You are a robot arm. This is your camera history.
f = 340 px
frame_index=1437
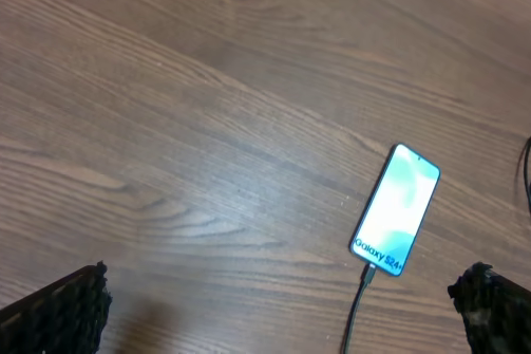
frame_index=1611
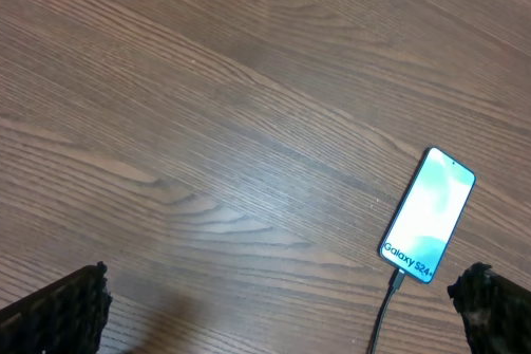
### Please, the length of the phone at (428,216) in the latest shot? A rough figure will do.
16 cm

